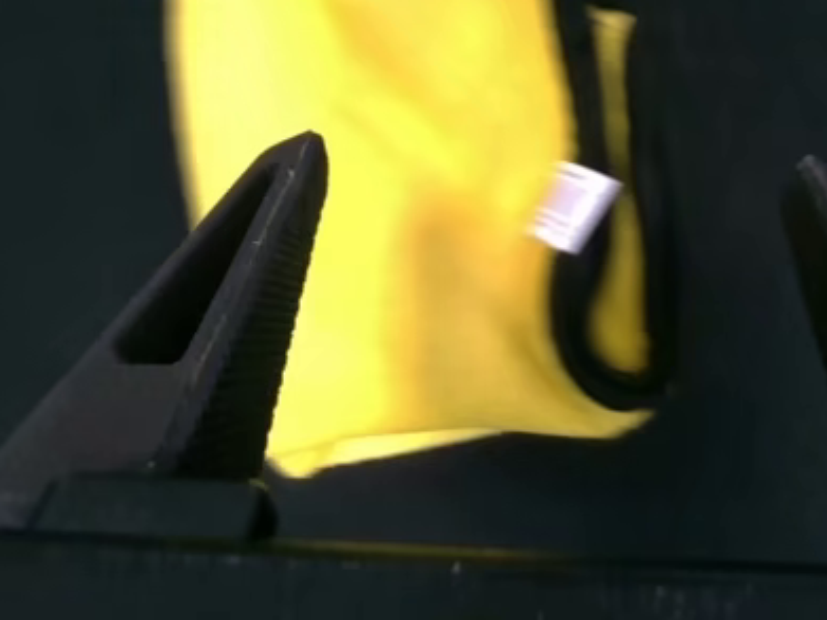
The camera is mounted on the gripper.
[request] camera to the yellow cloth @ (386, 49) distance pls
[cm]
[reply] The camera is 20.6 cm from the yellow cloth @ (386, 49).
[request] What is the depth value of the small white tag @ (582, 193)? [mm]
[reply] I'd say 200 mm.
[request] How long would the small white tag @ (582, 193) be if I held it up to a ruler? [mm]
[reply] I'd put the small white tag @ (582, 193) at 25 mm.
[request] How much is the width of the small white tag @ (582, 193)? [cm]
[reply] About 1.6 cm.
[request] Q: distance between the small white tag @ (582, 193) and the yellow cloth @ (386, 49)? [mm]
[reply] approx 73 mm
